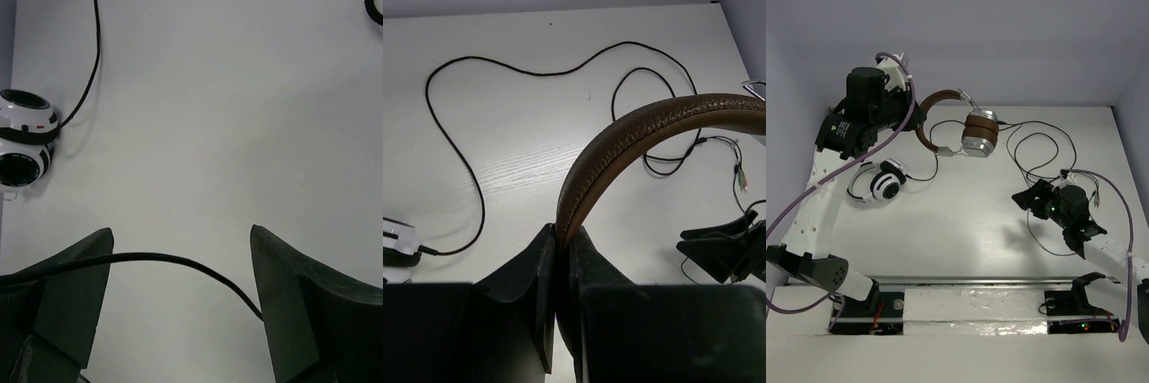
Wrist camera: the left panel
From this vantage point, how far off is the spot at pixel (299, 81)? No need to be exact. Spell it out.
twenty-one centimetres
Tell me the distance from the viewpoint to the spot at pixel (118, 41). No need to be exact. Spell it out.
thirty-eight centimetres
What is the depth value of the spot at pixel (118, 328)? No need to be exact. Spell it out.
thirty-five centimetres
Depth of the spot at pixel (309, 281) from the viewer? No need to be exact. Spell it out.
eight centimetres
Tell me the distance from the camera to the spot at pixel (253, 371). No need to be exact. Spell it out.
twenty-three centimetres
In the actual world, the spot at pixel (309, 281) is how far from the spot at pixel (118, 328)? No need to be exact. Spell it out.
thirty-two centimetres
